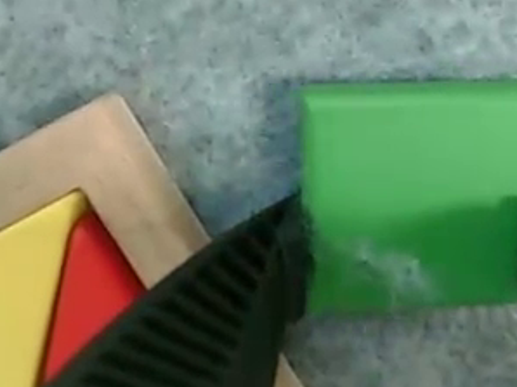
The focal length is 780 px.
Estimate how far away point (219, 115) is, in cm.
12.5
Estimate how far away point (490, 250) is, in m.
0.12
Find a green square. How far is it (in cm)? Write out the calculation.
Location: (422, 170)
Edges: (420, 84), (426, 306)
Size in pixels = sqrt((426 - 420)^2 + (306 - 84)^2) = 222 px
Physical size: about 3.4 cm
Depth = focal length * physical size / size in pixels = 780 * 3.4 / 222 = 11.9 cm
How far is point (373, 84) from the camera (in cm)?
11.7
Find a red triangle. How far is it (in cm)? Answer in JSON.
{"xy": [98, 287], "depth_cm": 12.2}
